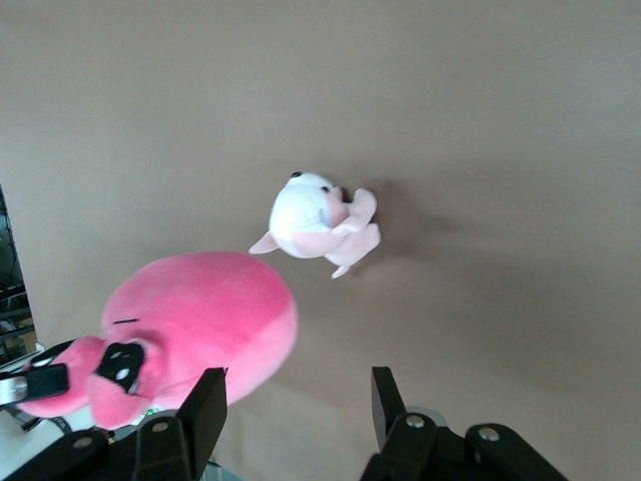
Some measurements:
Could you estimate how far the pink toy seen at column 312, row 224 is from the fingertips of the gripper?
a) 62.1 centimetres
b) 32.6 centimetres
b) 32.6 centimetres
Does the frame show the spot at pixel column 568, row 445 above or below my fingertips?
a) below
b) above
a) below
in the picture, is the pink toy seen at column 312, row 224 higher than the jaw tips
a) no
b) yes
b) yes
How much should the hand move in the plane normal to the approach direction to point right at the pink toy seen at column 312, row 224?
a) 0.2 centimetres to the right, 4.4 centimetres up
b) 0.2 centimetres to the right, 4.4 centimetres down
a) 0.2 centimetres to the right, 4.4 centimetres up
